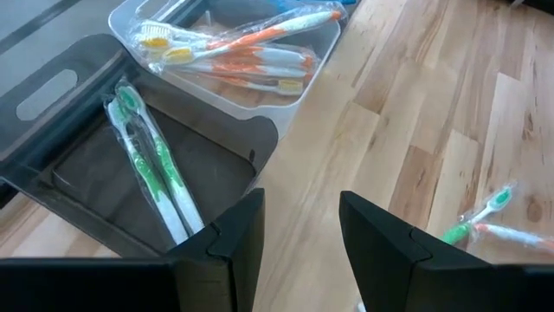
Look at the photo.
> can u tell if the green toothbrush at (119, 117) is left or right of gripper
Left
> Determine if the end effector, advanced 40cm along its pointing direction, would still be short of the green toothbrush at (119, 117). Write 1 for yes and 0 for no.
0
